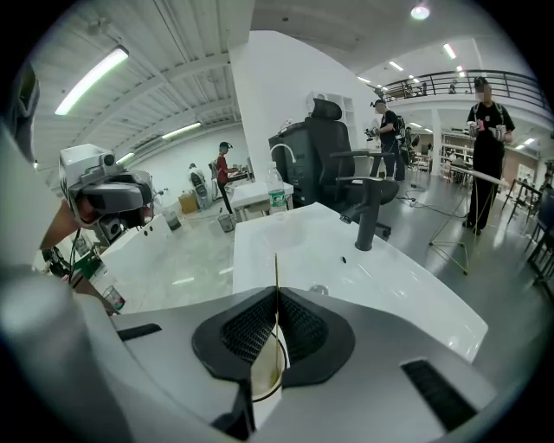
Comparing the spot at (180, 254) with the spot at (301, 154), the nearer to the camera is the spot at (301, 154).
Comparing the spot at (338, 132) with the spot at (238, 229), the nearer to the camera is the spot at (238, 229).
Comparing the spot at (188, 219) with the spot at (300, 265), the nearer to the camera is the spot at (300, 265).
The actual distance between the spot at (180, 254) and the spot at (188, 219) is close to 1.86 meters.
